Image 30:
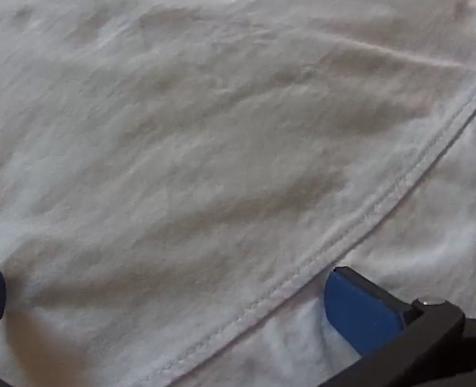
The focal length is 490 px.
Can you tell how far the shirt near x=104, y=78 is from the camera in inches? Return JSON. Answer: {"estimate_in": 7.3}
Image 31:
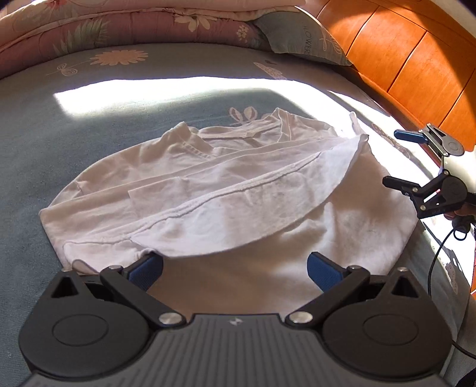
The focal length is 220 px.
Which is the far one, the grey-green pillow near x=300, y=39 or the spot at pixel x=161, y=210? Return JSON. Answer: {"estimate": "grey-green pillow near x=300, y=39"}
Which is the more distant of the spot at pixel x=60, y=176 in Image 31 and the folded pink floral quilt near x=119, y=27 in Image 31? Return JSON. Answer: {"estimate": "folded pink floral quilt near x=119, y=27 in Image 31"}
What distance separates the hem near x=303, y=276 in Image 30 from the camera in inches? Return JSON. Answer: {"estimate_in": 6.2}
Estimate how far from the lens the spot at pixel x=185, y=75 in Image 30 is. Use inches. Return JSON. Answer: {"estimate_in": 7.5}
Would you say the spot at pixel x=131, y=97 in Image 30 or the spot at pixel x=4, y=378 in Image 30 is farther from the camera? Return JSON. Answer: {"estimate": "spot at pixel x=131, y=97 in Image 30"}
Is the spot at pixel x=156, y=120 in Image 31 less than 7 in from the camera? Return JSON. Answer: {"estimate": false}
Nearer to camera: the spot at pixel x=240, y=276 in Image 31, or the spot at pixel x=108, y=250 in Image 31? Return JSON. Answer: {"estimate": "spot at pixel x=108, y=250 in Image 31"}
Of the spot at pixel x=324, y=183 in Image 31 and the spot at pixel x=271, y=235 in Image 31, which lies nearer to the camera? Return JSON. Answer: {"estimate": "spot at pixel x=271, y=235 in Image 31"}
